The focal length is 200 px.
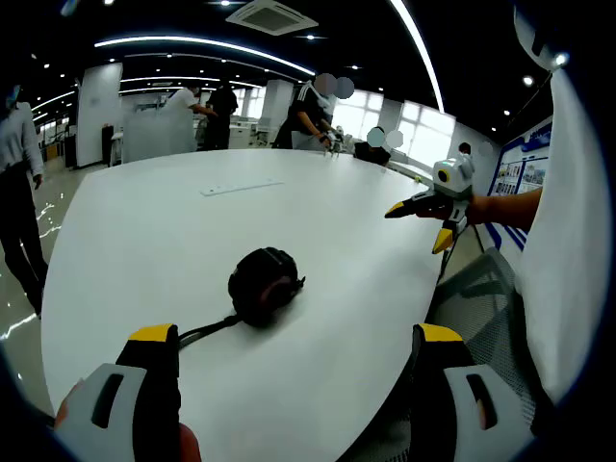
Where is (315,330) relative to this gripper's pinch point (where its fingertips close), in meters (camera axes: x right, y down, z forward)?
(0.011, 0.069, 0.132)

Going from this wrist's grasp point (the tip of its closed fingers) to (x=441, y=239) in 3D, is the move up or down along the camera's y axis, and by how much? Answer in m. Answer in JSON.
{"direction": "up", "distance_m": 0.051}

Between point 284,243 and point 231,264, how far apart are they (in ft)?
0.399

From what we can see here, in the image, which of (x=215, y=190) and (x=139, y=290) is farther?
(x=215, y=190)

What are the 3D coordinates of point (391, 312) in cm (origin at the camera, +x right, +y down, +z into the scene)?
(14.4, 12.9, 29.7)

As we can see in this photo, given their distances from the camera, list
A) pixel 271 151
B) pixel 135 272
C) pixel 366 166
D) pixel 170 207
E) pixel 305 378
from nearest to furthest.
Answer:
pixel 305 378, pixel 135 272, pixel 170 207, pixel 271 151, pixel 366 166

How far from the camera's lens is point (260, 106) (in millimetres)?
5410

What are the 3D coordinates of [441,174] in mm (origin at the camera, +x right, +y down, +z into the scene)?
(248, -108, 295)

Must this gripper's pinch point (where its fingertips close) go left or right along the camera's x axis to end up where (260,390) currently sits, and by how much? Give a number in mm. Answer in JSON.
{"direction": "left", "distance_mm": 50}

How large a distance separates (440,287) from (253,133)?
5.119 metres

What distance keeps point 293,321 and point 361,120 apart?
20.694 ft

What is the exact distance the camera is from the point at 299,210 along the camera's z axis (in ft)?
1.810

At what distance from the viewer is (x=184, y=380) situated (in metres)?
0.145

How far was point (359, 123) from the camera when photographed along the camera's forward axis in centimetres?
527.7

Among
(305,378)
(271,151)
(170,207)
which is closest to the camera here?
(305,378)

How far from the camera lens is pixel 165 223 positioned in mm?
366

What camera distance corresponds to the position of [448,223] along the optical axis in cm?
27.5

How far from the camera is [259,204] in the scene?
0.534 metres

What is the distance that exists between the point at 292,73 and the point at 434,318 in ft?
20.138

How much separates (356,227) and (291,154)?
0.940 m

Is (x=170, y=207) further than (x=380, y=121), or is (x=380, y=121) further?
(x=380, y=121)

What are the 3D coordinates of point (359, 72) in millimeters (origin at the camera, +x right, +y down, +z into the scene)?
(1408, -4129, 3825)

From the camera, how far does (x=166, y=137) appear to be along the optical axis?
2.707 feet

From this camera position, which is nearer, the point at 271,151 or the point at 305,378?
the point at 305,378

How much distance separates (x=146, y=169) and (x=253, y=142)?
4.401 m

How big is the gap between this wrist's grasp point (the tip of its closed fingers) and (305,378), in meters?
0.126

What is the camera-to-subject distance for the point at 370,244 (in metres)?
0.473
